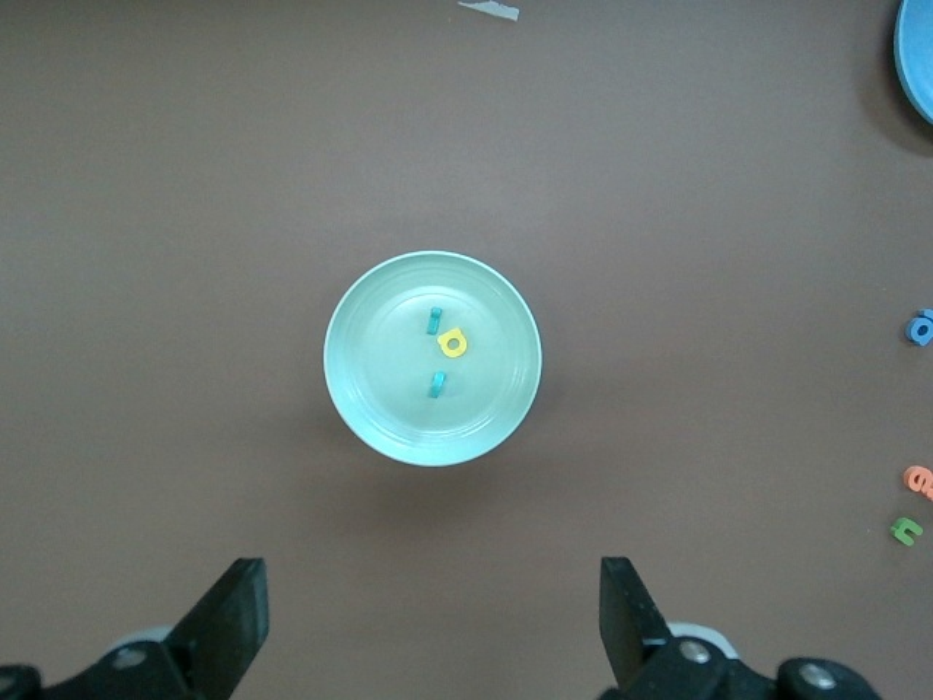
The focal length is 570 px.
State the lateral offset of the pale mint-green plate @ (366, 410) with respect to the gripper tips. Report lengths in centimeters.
8.8 centimeters to the left.
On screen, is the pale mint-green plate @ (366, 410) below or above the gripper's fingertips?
Above.
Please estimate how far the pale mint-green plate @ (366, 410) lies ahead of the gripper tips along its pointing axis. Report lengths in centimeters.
About 36.6 centimeters.
